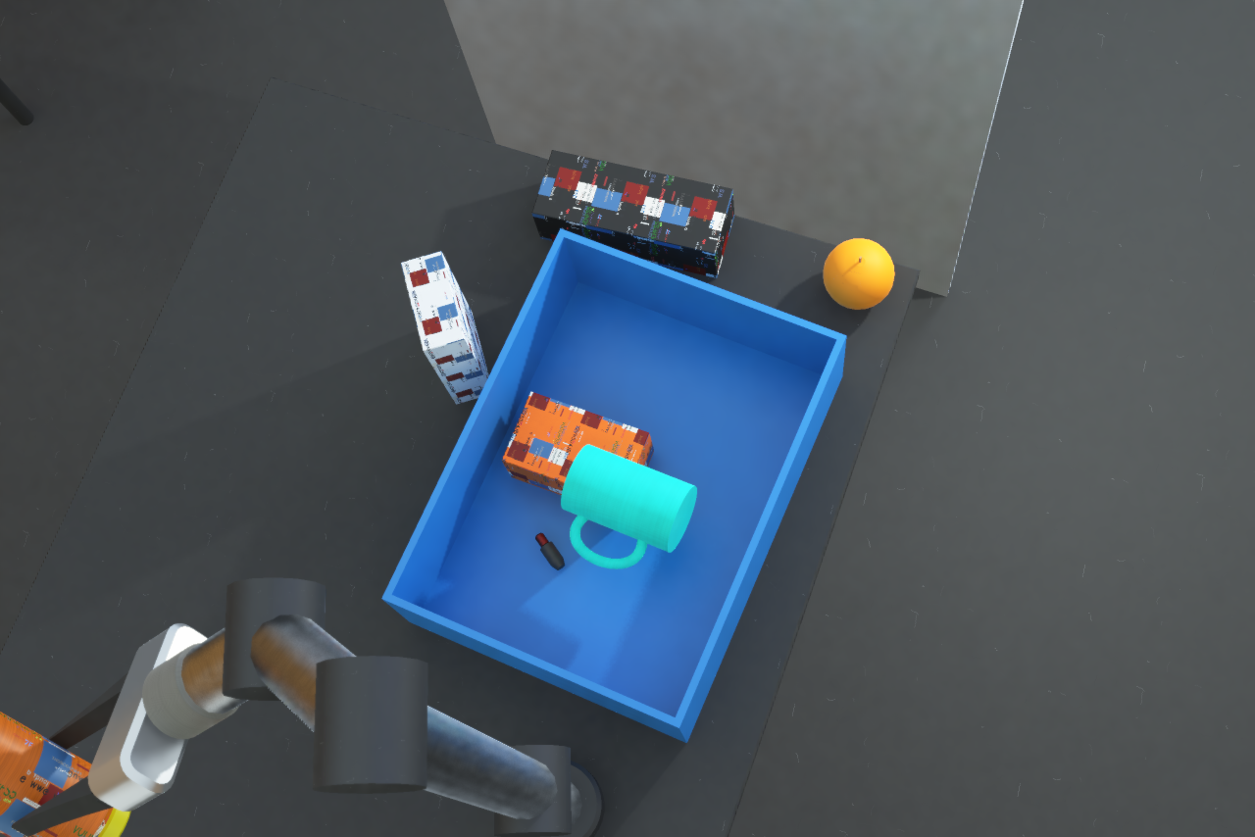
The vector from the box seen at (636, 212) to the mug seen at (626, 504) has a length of 0.33 metres.
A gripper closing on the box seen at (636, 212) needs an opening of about 0.08 metres.
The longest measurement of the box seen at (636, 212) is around 0.20 metres.
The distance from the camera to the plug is 1.62 metres.
